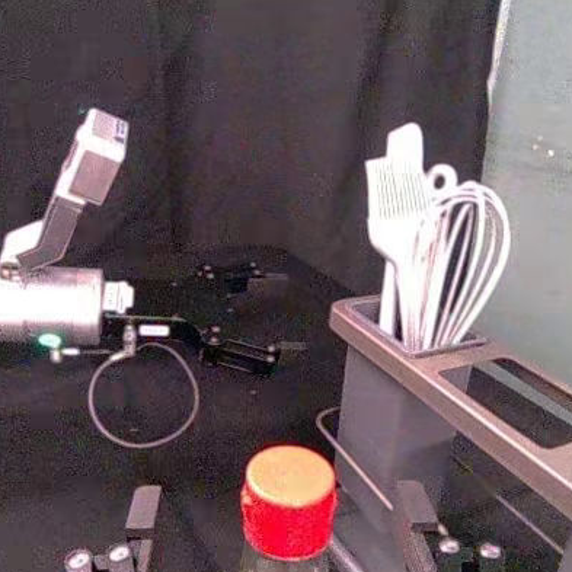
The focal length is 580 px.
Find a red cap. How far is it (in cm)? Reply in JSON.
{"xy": [290, 494], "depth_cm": 17.7}
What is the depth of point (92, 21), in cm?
71.8
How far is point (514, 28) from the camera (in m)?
0.83
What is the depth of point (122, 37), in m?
0.73
